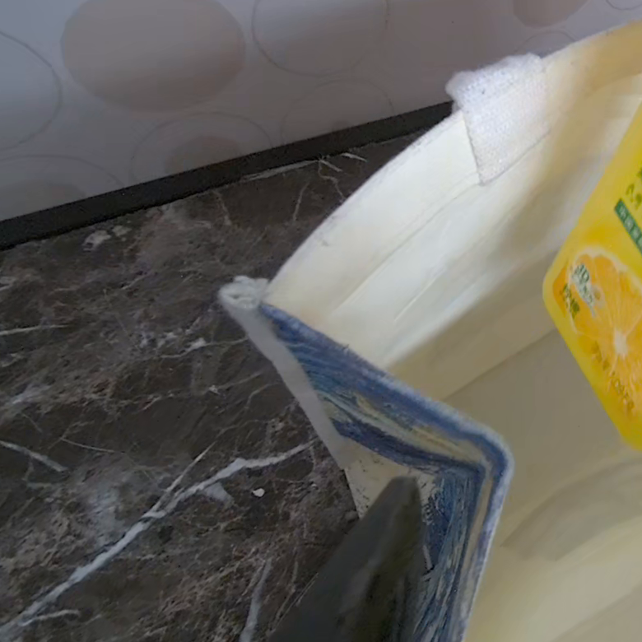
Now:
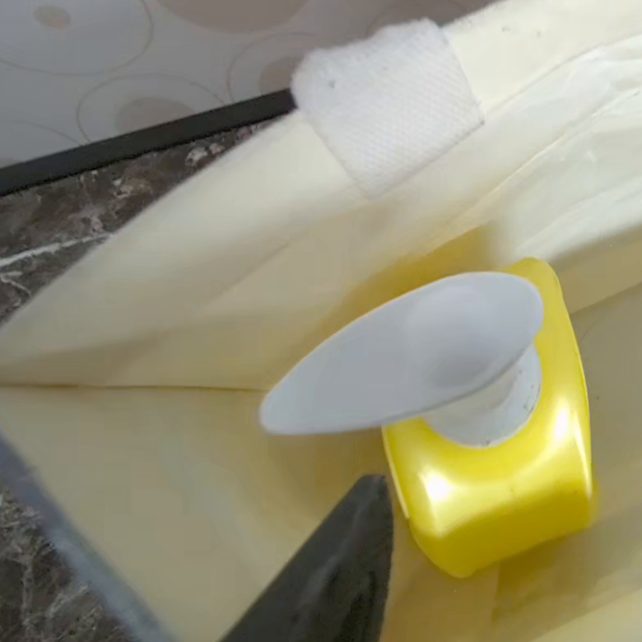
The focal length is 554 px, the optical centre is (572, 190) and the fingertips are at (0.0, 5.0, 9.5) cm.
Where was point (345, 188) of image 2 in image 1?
[472, 173]
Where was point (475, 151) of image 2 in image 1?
[535, 157]
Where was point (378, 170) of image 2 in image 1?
[492, 161]
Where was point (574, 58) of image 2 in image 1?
[597, 88]
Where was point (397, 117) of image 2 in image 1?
[510, 120]
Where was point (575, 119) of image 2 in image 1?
[583, 142]
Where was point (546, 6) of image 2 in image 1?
[593, 49]
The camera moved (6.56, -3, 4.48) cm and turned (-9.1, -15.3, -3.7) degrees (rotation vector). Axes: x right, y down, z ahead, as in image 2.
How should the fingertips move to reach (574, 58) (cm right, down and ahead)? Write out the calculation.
Same point in image 1: (597, 88)
Lens distortion: small
With the camera's turn undone = (597, 88) rotated by (9.1, 15.3, 3.7) degrees = (766, -8)
Disparity in x = 766 − 574 = 192 px
Pixels from centre = 766 − 572 = 194 px
Depth = (focal length × move right − pixels from centre × move ahead) / disparity = (554 × 6.56 − 194 × 4.48) / 192 = (3634.24 − 869.12) / 192 = 2765.12 / 192 = 14.4 cm
Right of the camera ≈ 0.0 cm
Down from the camera ≈ -3.2 cm
From the fingertips = (right, down, depth) − fingertips = (0.0, -3.2, 14.4) − (0.0, 5.0, 9.5) = (0.0, -8.2, 4.9) cm
Between the fingers? no
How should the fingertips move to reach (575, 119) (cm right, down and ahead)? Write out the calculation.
Same point in image 1: (583, 142)
Lens distortion: small
With the camera's turn undone = (583, 142) rotated by (9.1, 15.3, 3.7) degrees = (745, 53)
Disparity in x = 745 − 575 = 170 px
Pixels from centre = 745 − 572 = 173 px
Depth = (focal length × move right − pixels from centre × move ahead) / disparity = (554 × 6.56 − 173 × 4.48) / 170 = (3634.24 − 775.04) / 170 = 2859.2 / 170 = 16.8 cm
Right of the camera ≈ 0.1 cm
Down from the camera ≈ -2.0 cm
From the fingertips = (right, down, depth) − fingertips = (0.1, -2.0, 16.8) − (0.0, 5.0, 9.5) = (0.1, -7.0, 7.3) cm
Between the fingers? no
